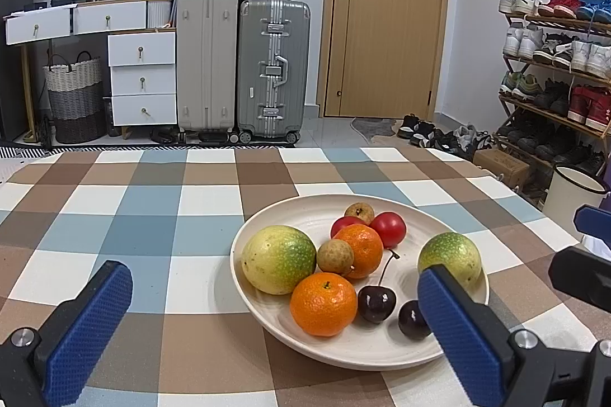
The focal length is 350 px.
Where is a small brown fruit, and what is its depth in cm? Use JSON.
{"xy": [335, 254], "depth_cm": 25.2}
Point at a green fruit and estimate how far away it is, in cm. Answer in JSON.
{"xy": [279, 256], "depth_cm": 24.9}
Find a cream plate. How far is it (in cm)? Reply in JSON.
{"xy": [363, 345], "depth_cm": 22.1}
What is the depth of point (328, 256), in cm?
25.3
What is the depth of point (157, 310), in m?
0.248
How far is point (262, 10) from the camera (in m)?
1.733
